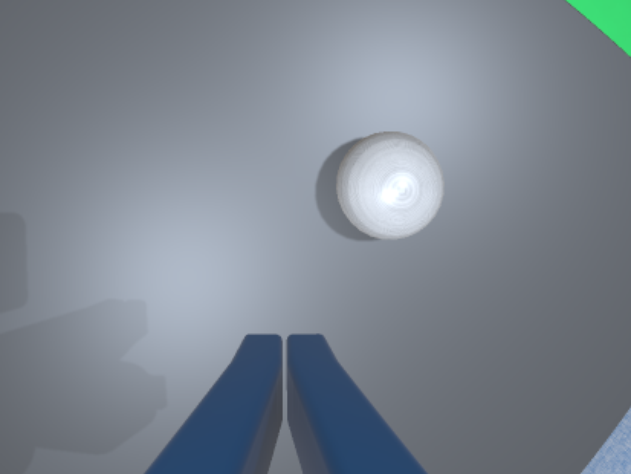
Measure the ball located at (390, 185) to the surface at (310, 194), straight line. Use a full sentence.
As the crow flies, the ball located at (390, 185) to the surface at (310, 194) is 0.078 m.

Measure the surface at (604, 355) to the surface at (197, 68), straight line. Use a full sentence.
As the crow flies, the surface at (604, 355) to the surface at (197, 68) is 0.387 m.

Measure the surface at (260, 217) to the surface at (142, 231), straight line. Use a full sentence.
As the crow flies, the surface at (260, 217) to the surface at (142, 231) is 0.082 m.

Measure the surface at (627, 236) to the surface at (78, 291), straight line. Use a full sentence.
As the crow flies, the surface at (627, 236) to the surface at (78, 291) is 0.420 m.

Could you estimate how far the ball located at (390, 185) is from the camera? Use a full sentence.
The ball located at (390, 185) is at a depth of 0.301 m.

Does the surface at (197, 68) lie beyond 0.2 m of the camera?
Yep.

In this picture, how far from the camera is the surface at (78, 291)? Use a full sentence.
Along the camera's viewing axis, the surface at (78, 291) is 0.367 m out.

